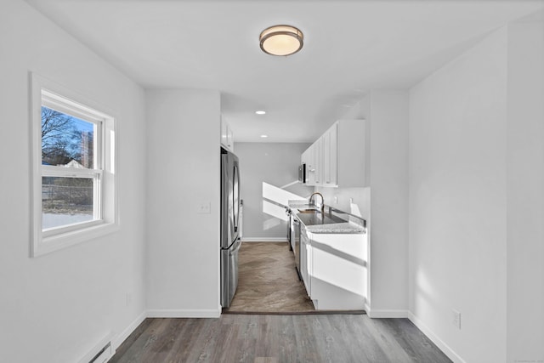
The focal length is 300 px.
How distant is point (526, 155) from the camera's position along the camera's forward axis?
1962mm

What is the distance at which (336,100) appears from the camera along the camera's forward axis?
3.78 m

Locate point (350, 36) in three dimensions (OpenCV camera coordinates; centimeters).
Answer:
(55, -101, 212)

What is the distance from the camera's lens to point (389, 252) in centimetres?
328

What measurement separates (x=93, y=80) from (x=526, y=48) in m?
3.09

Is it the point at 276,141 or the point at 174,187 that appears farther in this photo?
the point at 276,141

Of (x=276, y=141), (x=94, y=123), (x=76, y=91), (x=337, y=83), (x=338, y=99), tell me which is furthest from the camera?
(x=276, y=141)

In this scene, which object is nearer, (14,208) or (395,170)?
(14,208)

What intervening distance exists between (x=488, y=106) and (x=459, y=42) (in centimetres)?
52

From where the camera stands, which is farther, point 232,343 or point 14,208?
point 232,343

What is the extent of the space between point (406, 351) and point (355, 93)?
2.64 m

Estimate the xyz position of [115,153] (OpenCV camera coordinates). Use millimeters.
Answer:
(-1392, -249, 2680)

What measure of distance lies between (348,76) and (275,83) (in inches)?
28.4

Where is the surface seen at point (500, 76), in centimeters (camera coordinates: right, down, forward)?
(153, -70, 203)

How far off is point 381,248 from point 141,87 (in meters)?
3.10

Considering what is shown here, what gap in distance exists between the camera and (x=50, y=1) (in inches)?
66.9

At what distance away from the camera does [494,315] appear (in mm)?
2055

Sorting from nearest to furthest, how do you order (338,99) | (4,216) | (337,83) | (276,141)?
1. (4,216)
2. (337,83)
3. (338,99)
4. (276,141)

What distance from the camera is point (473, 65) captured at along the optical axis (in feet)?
7.52

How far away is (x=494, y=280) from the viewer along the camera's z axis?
2.06 m

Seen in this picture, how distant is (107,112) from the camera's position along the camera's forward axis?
2539 millimetres

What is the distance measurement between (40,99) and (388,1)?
2118 millimetres

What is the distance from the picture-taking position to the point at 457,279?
245 centimetres
